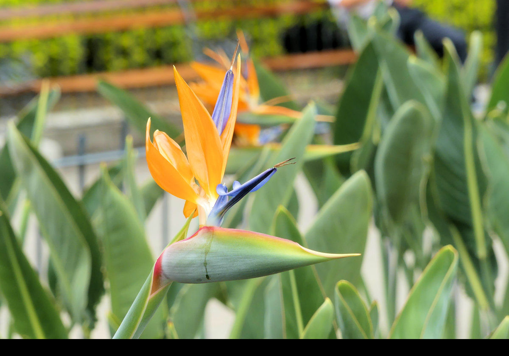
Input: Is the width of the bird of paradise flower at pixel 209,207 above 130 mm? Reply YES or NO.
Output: YES
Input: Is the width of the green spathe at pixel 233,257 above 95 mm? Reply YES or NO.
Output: NO
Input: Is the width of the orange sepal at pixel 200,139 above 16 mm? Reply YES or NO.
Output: YES
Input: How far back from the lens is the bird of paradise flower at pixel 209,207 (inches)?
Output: 27.2 in
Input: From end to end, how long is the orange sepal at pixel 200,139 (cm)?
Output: 11.5 cm
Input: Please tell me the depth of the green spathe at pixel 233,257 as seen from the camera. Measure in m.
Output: 0.621 m
